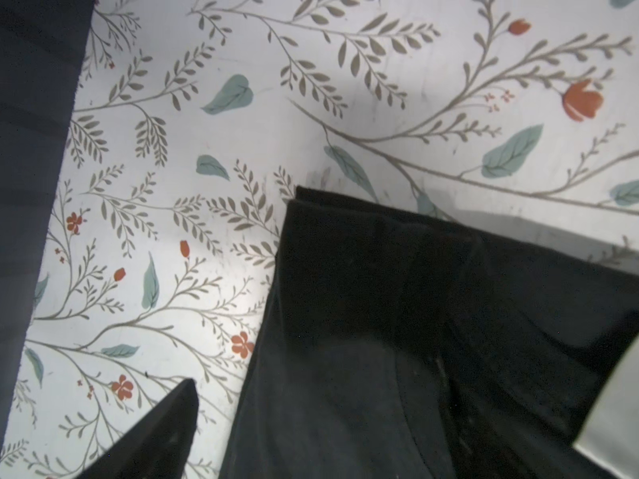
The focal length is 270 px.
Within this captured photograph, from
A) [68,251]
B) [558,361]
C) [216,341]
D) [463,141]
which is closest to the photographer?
[558,361]

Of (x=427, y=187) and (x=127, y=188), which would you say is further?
(x=127, y=188)

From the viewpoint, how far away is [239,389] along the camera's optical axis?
0.157 m

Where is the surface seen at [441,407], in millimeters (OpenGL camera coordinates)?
(43, -56, -95)

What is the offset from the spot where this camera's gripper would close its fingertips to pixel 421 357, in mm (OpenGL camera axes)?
(45, 3, -22)

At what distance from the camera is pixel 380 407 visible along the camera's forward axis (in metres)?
0.121

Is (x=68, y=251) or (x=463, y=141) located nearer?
(x=463, y=141)

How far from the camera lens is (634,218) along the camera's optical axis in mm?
118

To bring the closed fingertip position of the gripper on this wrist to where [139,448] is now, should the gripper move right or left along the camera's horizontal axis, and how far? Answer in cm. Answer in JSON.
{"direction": "left", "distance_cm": 4.3}

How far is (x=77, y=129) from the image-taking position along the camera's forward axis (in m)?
0.176

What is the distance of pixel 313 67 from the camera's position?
0.144m

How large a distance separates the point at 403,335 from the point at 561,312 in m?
0.065

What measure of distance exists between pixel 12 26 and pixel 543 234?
0.320m

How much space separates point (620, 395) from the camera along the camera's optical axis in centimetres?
10.2

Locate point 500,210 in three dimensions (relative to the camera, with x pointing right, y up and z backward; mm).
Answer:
(86, 13, -128)

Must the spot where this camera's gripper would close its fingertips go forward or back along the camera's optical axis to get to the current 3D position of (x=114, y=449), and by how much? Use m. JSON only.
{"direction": "back", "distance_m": 0.030}

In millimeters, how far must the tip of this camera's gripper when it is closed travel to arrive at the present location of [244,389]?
80

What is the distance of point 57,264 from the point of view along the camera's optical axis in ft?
0.596

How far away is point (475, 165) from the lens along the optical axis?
0.426 feet

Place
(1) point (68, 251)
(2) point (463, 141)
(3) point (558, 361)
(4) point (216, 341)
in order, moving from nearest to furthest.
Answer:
(3) point (558, 361)
(2) point (463, 141)
(4) point (216, 341)
(1) point (68, 251)

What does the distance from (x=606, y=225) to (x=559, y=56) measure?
7.5 cm

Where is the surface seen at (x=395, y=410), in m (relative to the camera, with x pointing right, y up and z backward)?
(0.034, -0.072, -0.120)

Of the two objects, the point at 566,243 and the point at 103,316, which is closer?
the point at 566,243

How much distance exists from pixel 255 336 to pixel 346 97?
0.434ft

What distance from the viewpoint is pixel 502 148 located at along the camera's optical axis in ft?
0.418

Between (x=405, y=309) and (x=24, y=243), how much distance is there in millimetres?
253

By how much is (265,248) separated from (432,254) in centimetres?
8.6
